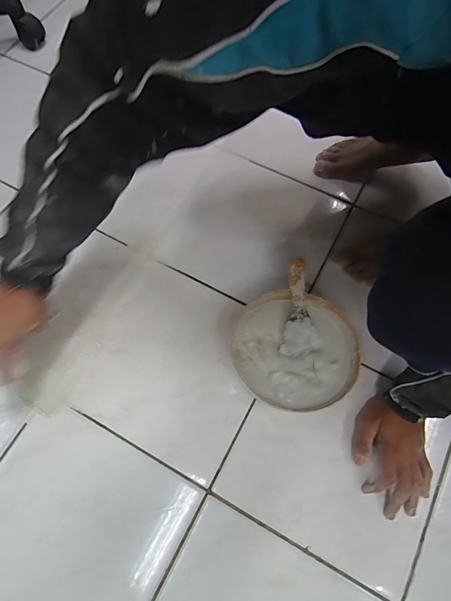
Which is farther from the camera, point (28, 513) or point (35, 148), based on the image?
point (28, 513)

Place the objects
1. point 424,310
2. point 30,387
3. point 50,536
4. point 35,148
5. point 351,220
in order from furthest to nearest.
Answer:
point 351,220 → point 424,310 → point 30,387 → point 50,536 → point 35,148

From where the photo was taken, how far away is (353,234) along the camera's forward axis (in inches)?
25.36

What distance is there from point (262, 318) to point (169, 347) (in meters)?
0.17

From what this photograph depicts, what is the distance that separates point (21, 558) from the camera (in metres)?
0.38

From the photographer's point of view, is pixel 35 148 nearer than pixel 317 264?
Yes

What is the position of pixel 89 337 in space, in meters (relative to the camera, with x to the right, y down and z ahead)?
(-0.237, 0.069, 0.518)

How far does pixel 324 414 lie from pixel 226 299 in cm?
25.3

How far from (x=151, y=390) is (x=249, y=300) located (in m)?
0.24

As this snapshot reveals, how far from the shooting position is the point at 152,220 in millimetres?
625

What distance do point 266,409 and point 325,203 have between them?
0.43m

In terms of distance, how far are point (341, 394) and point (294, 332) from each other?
123 mm

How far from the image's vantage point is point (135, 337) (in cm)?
53.1

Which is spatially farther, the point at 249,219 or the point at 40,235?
the point at 249,219

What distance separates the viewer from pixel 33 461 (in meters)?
0.43

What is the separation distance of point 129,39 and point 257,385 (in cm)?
43.7

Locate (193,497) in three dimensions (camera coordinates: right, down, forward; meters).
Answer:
(-0.048, 0.301, 0.434)

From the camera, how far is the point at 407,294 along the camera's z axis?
59.3 centimetres

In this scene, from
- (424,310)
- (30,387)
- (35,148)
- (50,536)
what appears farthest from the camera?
(424,310)

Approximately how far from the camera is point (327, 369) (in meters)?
0.52

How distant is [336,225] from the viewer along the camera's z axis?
0.66 metres

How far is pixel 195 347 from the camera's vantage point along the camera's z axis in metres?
0.53

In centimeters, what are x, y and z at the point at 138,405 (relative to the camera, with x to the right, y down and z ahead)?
(-14.1, 17.5, 47.8)
